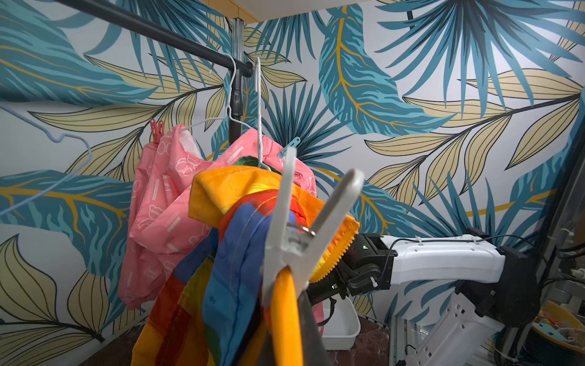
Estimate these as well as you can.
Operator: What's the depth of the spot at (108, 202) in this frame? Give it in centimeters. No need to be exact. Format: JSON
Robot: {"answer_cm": 56}
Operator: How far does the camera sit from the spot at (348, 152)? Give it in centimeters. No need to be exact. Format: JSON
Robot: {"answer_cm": 70}
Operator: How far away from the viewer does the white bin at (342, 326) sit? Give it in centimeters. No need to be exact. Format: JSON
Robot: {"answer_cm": 68}
